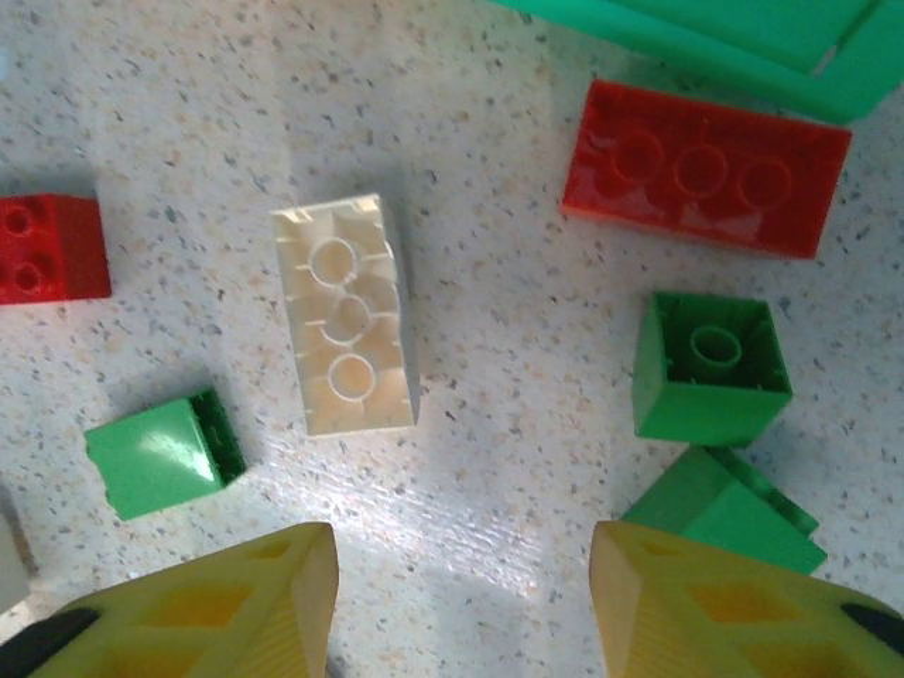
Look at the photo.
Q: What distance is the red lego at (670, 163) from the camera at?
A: 14 cm
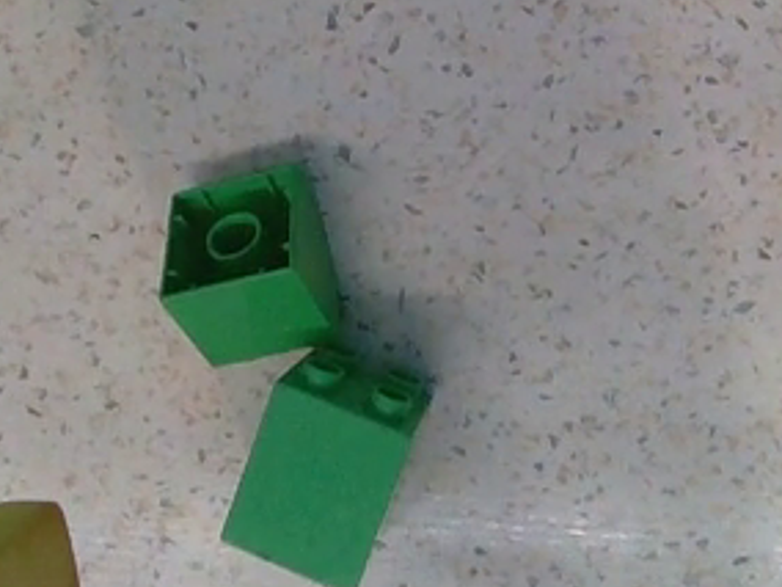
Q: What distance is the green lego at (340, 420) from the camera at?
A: 23 cm
